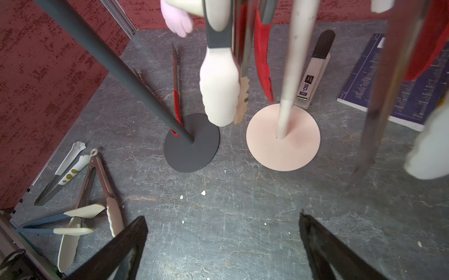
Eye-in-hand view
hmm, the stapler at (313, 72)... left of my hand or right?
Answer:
Right
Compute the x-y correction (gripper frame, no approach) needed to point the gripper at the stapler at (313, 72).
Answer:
0.179 metres right / 0.055 metres up
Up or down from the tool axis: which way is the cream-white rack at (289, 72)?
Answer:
Up
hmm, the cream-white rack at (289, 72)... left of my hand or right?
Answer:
Right
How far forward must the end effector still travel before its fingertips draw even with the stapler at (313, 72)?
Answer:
Roughly 0.270 metres
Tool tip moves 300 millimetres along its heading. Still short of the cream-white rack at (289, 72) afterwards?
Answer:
Nope
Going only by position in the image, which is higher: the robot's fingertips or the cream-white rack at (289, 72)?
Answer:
The cream-white rack at (289, 72)
